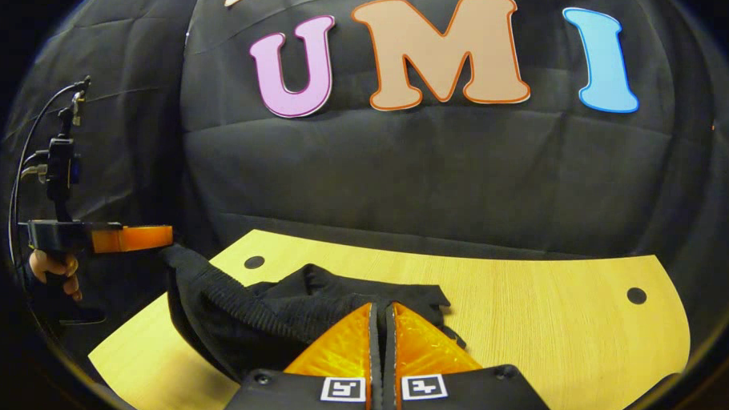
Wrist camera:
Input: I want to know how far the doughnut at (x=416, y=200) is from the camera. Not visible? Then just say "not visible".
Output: not visible
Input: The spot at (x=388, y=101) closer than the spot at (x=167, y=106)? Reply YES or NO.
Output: YES
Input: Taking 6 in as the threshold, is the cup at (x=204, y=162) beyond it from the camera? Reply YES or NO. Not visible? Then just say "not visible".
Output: not visible
